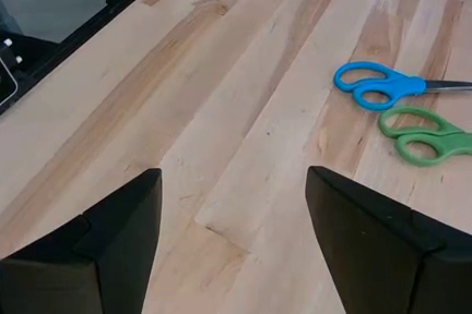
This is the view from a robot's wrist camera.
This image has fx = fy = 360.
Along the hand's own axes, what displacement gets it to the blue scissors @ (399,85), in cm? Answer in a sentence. In the end effector's own frame, reaching the blue scissors @ (399,85) takes a move of 15.5cm to the right, 2.1cm down and 20.9cm forward.
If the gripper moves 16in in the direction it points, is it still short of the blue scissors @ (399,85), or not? nope
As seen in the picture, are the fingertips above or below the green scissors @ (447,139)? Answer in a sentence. The fingertips appear below the green scissors @ (447,139) in the picture.
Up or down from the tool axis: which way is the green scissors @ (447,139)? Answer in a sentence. In the gripper frame, pointing straight at the green scissors @ (447,139) requires the gripper to move down.
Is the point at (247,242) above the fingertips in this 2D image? Nope.
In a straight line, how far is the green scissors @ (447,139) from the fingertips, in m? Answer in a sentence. Measured at the fingertips, my distance to the green scissors @ (447,139) is 0.246m.
